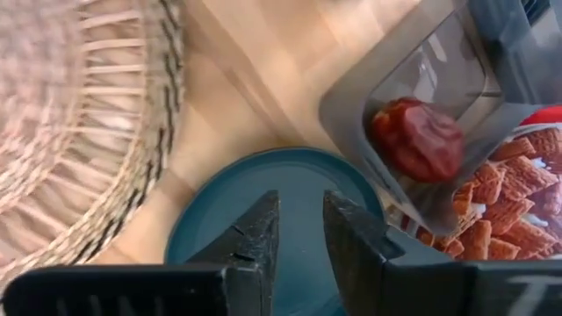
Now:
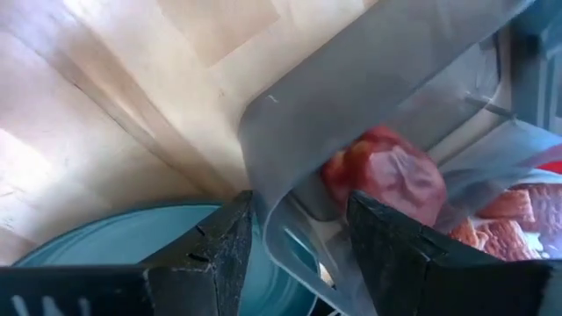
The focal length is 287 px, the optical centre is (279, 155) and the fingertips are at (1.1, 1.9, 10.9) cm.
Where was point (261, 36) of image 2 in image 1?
[329, 55]
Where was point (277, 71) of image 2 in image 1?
[340, 75]
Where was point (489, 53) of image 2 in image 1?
[474, 62]
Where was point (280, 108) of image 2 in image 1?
[343, 92]
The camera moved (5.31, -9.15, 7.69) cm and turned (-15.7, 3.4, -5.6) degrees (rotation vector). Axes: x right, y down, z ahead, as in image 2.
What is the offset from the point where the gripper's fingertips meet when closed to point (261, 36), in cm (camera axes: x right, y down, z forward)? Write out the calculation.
Match in image 1: (329, 55)
Lens distortion: small
With the camera's turn undone = (329, 55) rotated by (15.7, -3.4, 5.6) degrees = (333, -38)
Shift in y = -38 - 36 = -74 px
Pixels from centre = -38 - 155 = -193 px
Depth = (focal length · move down - pixels from centre · move ahead) / shift = (287 · (-9.15) - (-193) · 7.69) / (-74) = (-2626.05 - (-1484.17)) / (-74) = -1141.88 / (-74) = 15.4 cm
Right of the camera = (x - centre x) · depth / focal length = (261 - 279) · 15.4 / 287 = -1.0 cm
Down from the camera = (y - centre y) · depth / focal length = (36 - 155) · 15.4 / 287 = -6.4 cm
Offset = (right, down, depth) - fingertips = (-1.0, -6.4, 15.4) - (1.1, 1.9, 10.9) = (-2.1, -8.3, 4.5) cm
Between the fingers? no
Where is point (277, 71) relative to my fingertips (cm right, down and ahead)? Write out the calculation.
Match in image 1: (340, 75)
Lens distortion: small
With the camera's turn undone = (340, 75) rotated by (15.7, -3.4, 5.6) degrees = (341, -11)
Shift in y = -11 - 71 = -82 px
Pixels from centre = -11 - 155 = -166 px
Depth = (focal length · move down - pixels from centre · move ahead) / shift = (287 · (-9.15) - (-166) · 7.69) / (-82) = (-2626.05 - (-1276.54)) / (-82) = -1349.51 / (-82) = 16.5 cm
Right of the camera = (x - centre x) · depth / focal length = (277 - 279) · 16.5 / 287 = -0.1 cm
Down from the camera = (y - centre y) · depth / focal length = (71 - 155) · 16.5 / 287 = -4.8 cm
Offset = (right, down, depth) - fingertips = (-0.1, -4.8, 16.5) - (1.1, 1.9, 10.9) = (-1.2, -6.7, 5.6) cm
Between the fingers? no
